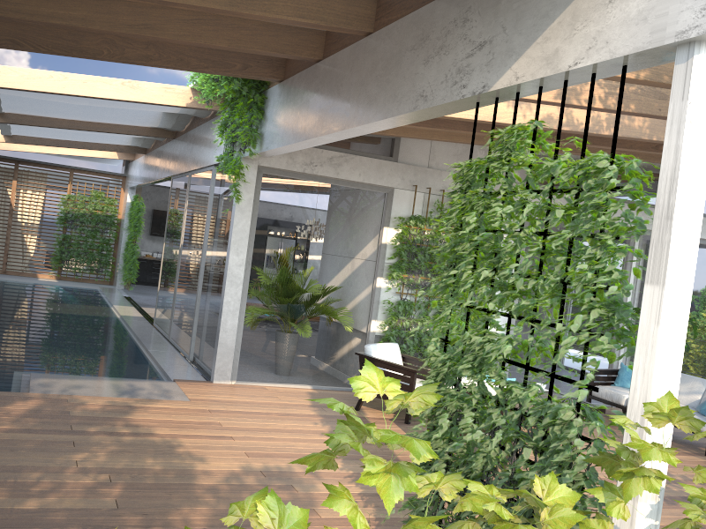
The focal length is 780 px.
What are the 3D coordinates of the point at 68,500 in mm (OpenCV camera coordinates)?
(-1776, 1473, 4837)

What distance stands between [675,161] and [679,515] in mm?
4393

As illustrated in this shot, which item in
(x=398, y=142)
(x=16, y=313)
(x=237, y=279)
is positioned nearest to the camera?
(x=237, y=279)

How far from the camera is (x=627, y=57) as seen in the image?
326 centimetres

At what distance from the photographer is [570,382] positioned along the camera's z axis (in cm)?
348

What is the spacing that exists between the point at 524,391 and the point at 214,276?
7122mm

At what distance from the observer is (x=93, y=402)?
750 centimetres

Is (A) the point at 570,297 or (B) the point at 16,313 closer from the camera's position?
(A) the point at 570,297

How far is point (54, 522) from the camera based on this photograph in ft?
14.6

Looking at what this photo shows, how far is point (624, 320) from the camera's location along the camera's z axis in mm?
3190

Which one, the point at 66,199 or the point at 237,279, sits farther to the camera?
the point at 66,199

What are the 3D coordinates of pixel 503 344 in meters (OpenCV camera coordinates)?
(0.73, 0.39, 3.80)

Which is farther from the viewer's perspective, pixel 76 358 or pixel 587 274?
pixel 76 358

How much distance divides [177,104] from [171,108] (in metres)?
1.00

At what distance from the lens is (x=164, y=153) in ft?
50.0

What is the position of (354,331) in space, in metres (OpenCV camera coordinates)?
(0.02, 0.86, 10.00)

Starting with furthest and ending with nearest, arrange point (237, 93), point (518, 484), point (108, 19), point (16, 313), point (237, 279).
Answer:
1. point (16, 313)
2. point (237, 279)
3. point (237, 93)
4. point (108, 19)
5. point (518, 484)

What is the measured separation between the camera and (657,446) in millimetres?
2499

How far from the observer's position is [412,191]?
1015 cm

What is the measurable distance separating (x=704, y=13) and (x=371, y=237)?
7241mm

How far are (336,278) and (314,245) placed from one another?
0.51m

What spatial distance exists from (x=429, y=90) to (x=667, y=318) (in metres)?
2.39

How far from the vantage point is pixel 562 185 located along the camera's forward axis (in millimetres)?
3506
